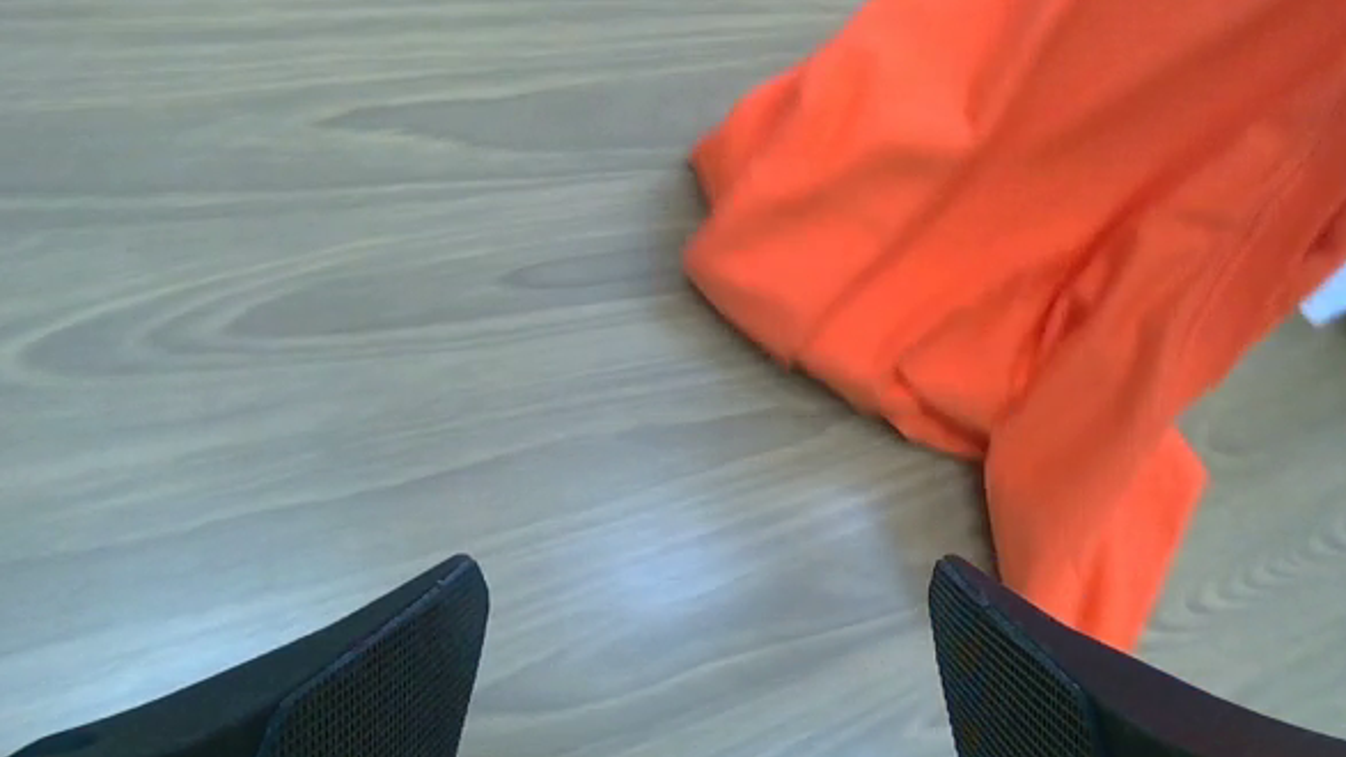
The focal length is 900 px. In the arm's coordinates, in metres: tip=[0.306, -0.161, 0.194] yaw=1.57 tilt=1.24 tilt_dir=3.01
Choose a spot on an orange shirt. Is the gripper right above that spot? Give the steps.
Orange shirt: at (1078, 159)
Spot straight below the gripper: (534, 681)
Gap right in the image ≈ 0.169 m
Gap up in the image ≈ 0.183 m
Image right, in the arm's axes = (cos(yaw), sin(yaw)) = (cos(1.57), sin(1.57)) = (0.001, 1.000)
Image up, in the arm's axes = (-sin(yaw), cos(yaw)) = (-1.000, 0.001)
Move = gap right * image right + gap up * image up = 0.169 * (0.001, 1.000) + 0.183 * (-1.000, 0.001) = (-0.183, 0.169) m
New position = tip + move = (0.306, -0.161) + (-0.183, 0.169) = (0.123, 0.008) m
Distance to move = sqrt((-0.183)^2 + 0.169^2) = 0.249 m
Lined up (within 0.02 m)? 0.249 >= 0.02, so no
